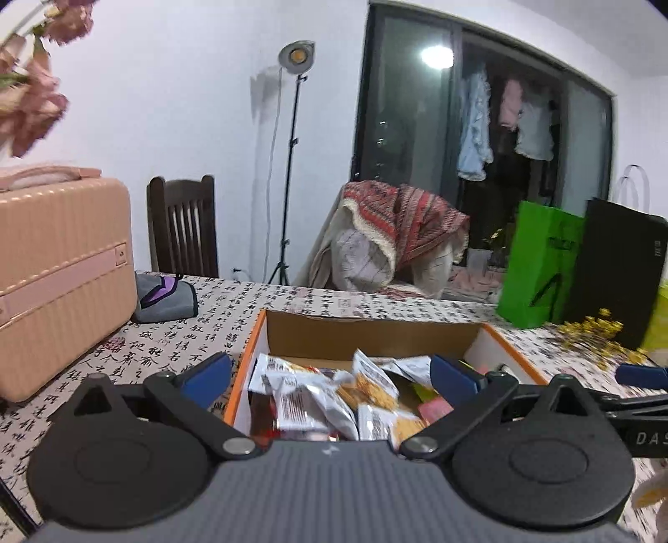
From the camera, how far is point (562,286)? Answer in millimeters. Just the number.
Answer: 576
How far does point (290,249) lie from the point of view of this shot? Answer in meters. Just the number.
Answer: 1.816
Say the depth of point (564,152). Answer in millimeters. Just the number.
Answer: 1837
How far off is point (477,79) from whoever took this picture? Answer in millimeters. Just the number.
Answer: 2084
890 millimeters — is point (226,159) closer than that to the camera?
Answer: no
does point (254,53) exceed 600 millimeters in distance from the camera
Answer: yes
